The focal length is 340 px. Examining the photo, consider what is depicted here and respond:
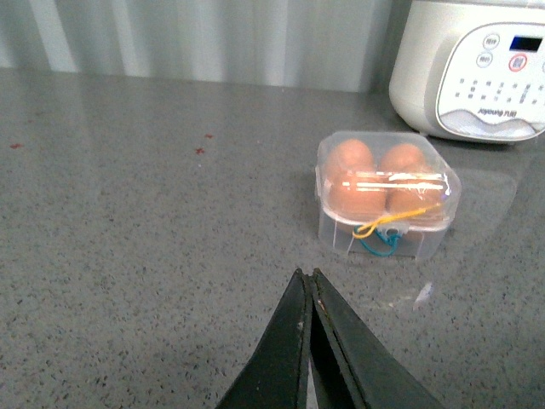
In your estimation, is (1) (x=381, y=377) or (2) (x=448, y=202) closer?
(1) (x=381, y=377)

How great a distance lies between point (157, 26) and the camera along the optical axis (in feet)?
2.131

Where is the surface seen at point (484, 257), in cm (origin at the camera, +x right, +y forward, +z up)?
(17.0, 26.9, -3.8)

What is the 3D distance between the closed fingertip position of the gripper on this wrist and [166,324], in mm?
132

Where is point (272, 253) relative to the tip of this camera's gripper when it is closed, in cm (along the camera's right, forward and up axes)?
(-0.8, 15.7, -1.2)

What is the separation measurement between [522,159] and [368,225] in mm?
341

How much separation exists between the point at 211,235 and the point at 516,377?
0.215 m

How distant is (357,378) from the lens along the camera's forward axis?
6.1cm

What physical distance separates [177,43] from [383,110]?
417 mm

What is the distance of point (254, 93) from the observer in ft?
2.102

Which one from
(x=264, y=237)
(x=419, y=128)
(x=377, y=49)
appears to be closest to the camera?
(x=264, y=237)

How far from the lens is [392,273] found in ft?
0.812

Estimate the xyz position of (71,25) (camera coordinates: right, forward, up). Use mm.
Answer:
(-388, 653, 358)

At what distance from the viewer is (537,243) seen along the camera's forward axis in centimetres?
28.9

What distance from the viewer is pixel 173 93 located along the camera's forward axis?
0.610 metres

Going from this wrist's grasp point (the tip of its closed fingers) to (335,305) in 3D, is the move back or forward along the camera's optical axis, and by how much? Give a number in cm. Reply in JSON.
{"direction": "back", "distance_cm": 2.0}

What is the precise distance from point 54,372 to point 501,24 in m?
0.503

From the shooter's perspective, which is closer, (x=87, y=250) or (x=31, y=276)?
(x=31, y=276)

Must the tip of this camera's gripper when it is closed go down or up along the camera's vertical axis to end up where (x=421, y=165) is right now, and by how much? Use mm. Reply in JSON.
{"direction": "up", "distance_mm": 55}

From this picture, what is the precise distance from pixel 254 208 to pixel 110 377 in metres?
0.174

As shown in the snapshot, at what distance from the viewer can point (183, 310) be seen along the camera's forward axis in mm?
210

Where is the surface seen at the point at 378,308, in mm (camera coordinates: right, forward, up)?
(69, 220, -64)

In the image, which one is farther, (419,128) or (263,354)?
(419,128)

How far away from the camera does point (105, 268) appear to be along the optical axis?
0.236 m

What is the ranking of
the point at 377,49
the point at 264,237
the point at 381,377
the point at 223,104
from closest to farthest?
the point at 381,377
the point at 264,237
the point at 223,104
the point at 377,49

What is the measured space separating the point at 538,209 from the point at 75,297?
0.415 metres

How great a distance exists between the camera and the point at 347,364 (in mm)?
64
